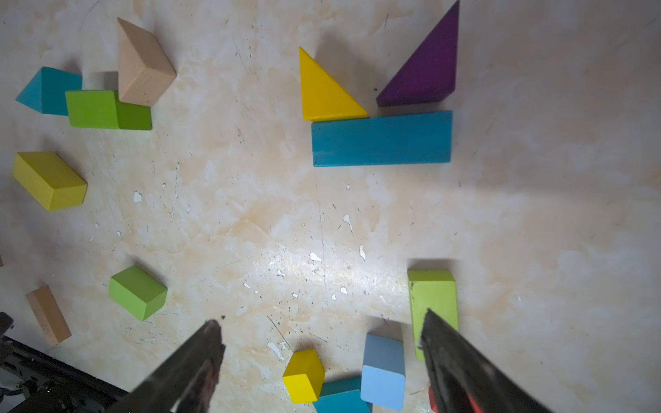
Q: What's the depth to the yellow wedge located at (325, 92) in cm? A rough figure will do.
A: Along the camera's viewing axis, the yellow wedge located at (325, 92) is 14 cm out.
Q: What's the z-distance of the purple wedge located at (426, 71) from the camera in cm? A rough figure will do.
A: In camera coordinates, the purple wedge located at (426, 71) has a depth of 13 cm.
Q: What's the depth of the yellow cube located at (304, 375) in this frame in cm? A rough figure will do.
A: The yellow cube located at (304, 375) appears at a camera distance of 19 cm.
Q: For my depth test, please say which of the teal bar located at (381, 140) and the teal block located at (339, 397) is the farther object.
A: Checking the teal bar located at (381, 140) against the teal block located at (339, 397), the farther from the camera turns out to be the teal block.
Q: Find out if the point at (527, 172) is farther than 20 cm from the camera
Yes or no?
A: no
Q: Quick one: depth of the light blue cube located at (382, 371) in cm? A rough figure will do.
A: The camera is separated from the light blue cube located at (382, 371) by 17 cm.
